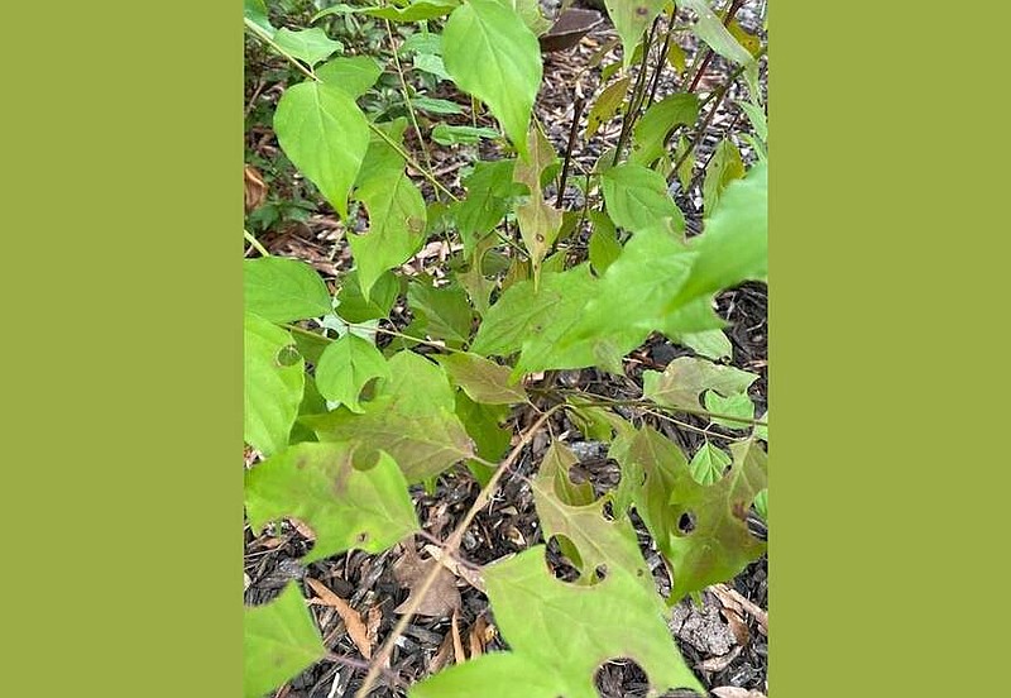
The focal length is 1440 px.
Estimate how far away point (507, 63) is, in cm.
61.6
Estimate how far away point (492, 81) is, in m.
0.614
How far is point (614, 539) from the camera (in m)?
0.640
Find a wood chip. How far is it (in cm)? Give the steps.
Location: (345, 616)
Endpoints: (310, 577), (370, 658)
Span in pixels = √((370 - 310)² + (658 - 577)²) = 101 px
Actual span ≈ 6.6 cm
Distance = focal length · actual span / span in pixels = 1440 · 6.6 / 101 = 94.1 cm
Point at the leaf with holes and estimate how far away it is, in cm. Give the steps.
Location: (387, 210)
Endpoints: (368, 296), (393, 122)
Span in pixels = √((393 - 368)² + (296 - 122)²) = 176 px
Actual span ≈ 8.9 cm
Distance = focal length · actual span / span in pixels = 1440 · 8.9 / 176 = 72.8 cm
